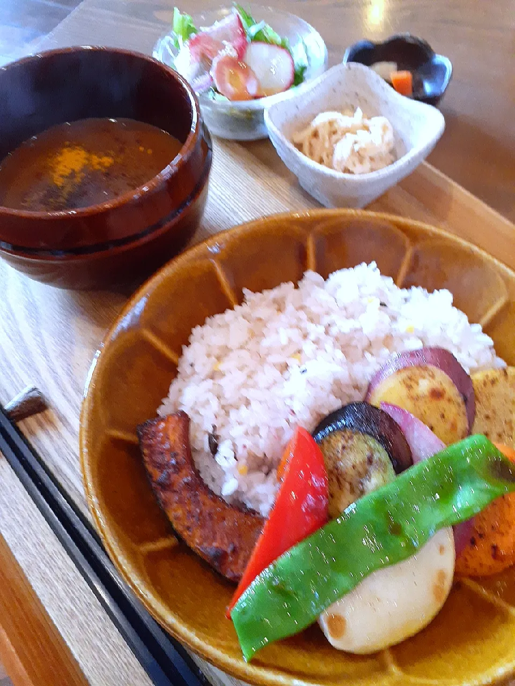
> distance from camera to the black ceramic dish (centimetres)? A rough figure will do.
47
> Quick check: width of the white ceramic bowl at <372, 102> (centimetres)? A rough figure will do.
10
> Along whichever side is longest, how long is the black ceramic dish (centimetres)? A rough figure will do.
7
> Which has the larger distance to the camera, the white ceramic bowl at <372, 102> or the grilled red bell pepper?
white ceramic bowl
